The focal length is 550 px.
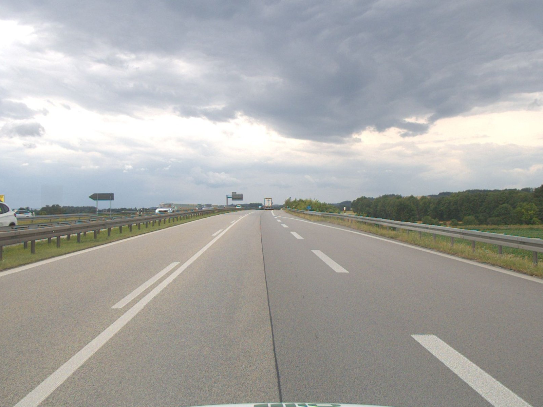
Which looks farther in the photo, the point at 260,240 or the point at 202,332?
the point at 260,240

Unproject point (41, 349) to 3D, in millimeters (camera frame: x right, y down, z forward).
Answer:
(-2377, 1441, 5661)

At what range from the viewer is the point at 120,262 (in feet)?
45.5

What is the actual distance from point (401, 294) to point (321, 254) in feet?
24.2

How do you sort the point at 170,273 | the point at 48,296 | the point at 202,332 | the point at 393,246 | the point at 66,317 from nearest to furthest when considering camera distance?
1. the point at 202,332
2. the point at 66,317
3. the point at 48,296
4. the point at 170,273
5. the point at 393,246

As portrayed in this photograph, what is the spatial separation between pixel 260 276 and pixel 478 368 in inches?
261

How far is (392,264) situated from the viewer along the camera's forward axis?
14.3m

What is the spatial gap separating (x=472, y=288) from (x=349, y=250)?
811 centimetres

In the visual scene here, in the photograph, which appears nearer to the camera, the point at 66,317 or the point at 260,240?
the point at 66,317

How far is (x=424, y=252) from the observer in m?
17.8

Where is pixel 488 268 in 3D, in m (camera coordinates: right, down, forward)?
(5.30, 1.51, 13.41)

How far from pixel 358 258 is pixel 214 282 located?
602cm

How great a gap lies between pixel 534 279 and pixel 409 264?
10.8ft

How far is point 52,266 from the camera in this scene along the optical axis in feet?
42.4

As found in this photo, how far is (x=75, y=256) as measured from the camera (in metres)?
15.3

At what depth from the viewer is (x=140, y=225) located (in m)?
29.5

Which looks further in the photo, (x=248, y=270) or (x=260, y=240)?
(x=260, y=240)

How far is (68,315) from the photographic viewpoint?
732 cm

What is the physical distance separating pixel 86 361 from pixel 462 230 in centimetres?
1521

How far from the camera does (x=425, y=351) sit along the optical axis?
5.76 meters

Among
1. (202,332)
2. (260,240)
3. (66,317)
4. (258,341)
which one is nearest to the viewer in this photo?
(258,341)

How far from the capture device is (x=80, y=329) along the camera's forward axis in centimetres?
660

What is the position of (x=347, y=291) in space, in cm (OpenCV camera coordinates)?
(135, 148, 972)
